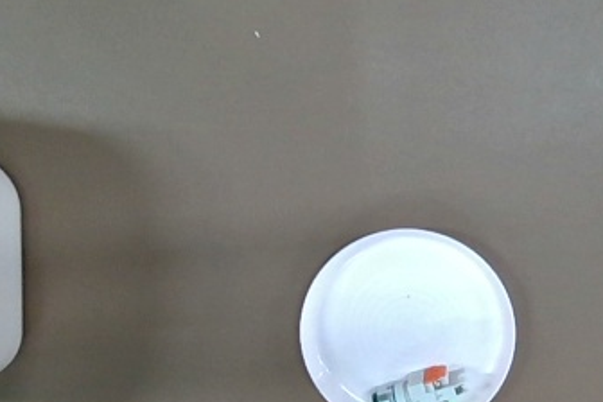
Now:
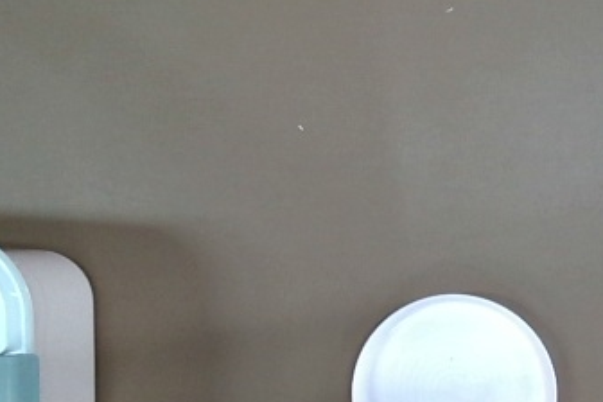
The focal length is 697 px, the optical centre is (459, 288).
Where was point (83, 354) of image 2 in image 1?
[7, 267]
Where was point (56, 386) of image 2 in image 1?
out of view
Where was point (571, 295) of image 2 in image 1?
[538, 238]
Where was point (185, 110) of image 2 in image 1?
[127, 2]
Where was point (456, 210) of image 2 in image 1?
[423, 139]
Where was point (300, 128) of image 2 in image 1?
[256, 33]
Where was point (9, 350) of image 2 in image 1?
out of view
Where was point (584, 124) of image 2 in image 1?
[566, 55]
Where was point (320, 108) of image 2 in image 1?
[279, 13]
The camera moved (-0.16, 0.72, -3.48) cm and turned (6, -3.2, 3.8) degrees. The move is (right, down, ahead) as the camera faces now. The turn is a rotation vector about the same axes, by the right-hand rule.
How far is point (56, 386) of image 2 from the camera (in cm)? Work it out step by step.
In image 1: out of view, so can't triangulate
Estimated depth ≈ 56.6 cm
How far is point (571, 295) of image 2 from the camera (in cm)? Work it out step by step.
In image 1: (538, 238)
Lens distortion: small
Corrected for the turn = (538, 238) rotated by (-6, 3.2, -3.8) degrees = (576, 304)
Parallax in y = 304 - 295 = 9 px, too small to triangulate
Estimated depth ≈ 62.9 cm
